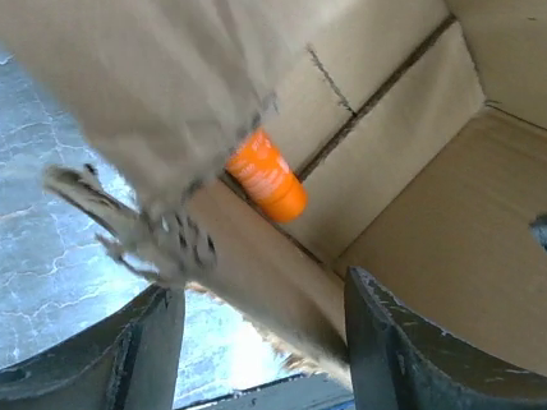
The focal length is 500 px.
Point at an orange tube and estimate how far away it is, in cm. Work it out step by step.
Position in the image: (257, 164)
Endpoints: (251, 196), (286, 165)
Span in pixels = sqrt((286 - 251)**2 + (196 - 165)**2) = 47 px
Physical span ~ 2.7 cm
Depth = focal length * physical span / span in pixels = 500 * 2.7 / 47 = 28.7 cm
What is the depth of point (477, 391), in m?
0.060
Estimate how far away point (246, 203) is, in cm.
29.0
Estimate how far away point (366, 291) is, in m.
0.123
